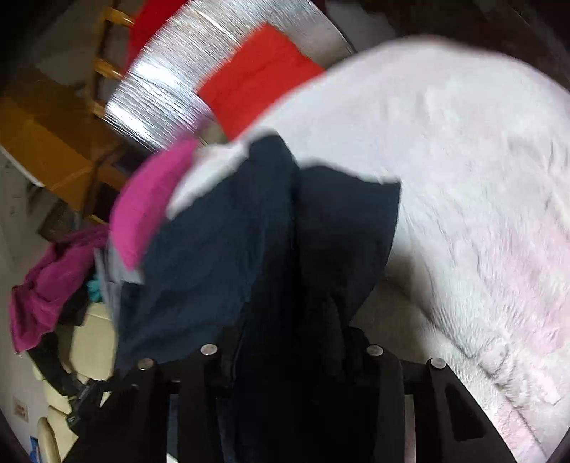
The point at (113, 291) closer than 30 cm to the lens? No.
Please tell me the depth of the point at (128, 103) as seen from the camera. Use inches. It's roughly 25.0 in from the lens.
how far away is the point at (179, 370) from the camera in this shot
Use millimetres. Somewhere near 66 mm.
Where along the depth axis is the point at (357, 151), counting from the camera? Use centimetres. I'd say 18.9 cm.
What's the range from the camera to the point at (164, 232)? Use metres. Estimated at 0.241 m.
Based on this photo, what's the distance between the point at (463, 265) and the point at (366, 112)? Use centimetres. Close to 21.0 cm.
